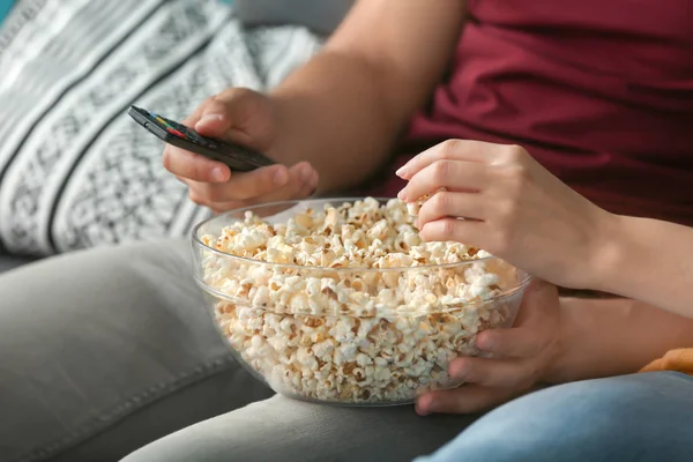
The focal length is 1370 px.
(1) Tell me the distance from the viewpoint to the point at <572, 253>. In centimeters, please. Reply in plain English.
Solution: The distance from the camera to the point at <572, 253> is 92.0 centimeters.
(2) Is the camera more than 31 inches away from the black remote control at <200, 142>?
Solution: Yep.
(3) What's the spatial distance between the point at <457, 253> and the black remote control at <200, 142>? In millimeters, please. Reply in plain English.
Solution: The straight-line distance between the point at <457, 253> and the black remote control at <200, 142> is 211 millimeters.
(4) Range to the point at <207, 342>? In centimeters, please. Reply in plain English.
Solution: From the lens, the point at <207, 342> is about 116.4 centimeters away.
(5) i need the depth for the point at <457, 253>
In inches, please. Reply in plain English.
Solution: From the lens, the point at <457, 253> is about 37.8 inches away.
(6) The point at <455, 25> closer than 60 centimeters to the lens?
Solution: Nope.
